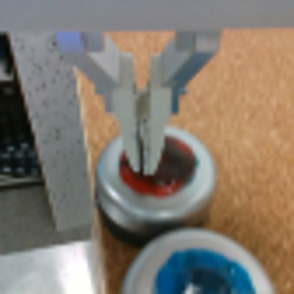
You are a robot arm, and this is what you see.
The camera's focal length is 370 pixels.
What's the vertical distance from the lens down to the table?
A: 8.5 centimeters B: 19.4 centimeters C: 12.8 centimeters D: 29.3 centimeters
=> B
